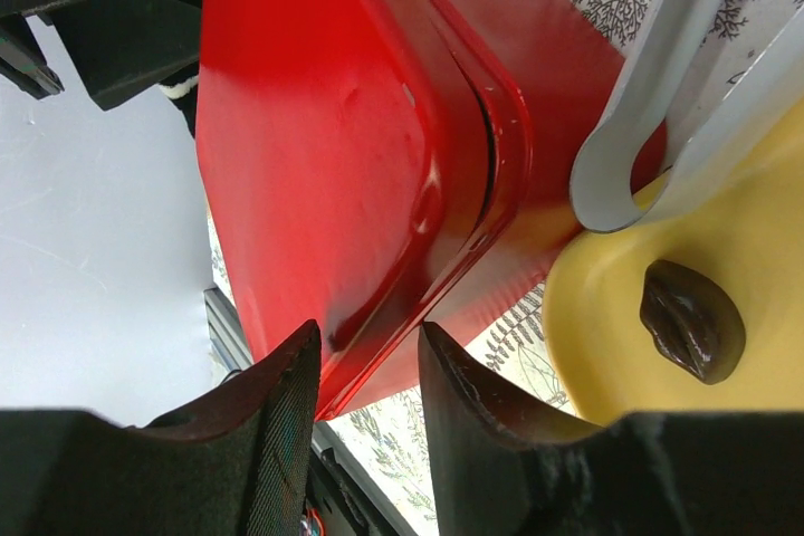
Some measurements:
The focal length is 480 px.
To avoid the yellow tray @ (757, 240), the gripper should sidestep left.
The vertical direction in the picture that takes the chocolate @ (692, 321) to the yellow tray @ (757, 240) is up.
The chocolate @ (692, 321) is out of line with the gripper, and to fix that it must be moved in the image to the left.
